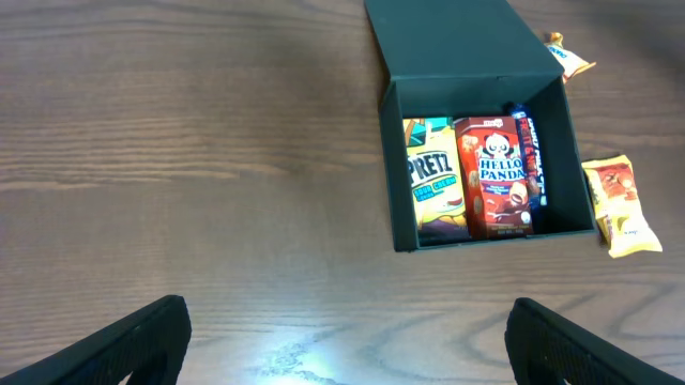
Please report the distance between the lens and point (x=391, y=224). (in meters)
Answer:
0.422 meters
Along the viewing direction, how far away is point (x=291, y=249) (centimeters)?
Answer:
40.6 centimeters
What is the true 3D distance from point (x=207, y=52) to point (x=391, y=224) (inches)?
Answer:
12.5 inches
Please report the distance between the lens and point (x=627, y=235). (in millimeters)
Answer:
418 millimeters
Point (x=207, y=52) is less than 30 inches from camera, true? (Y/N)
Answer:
Y
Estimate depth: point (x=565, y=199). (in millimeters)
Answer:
397 millimeters
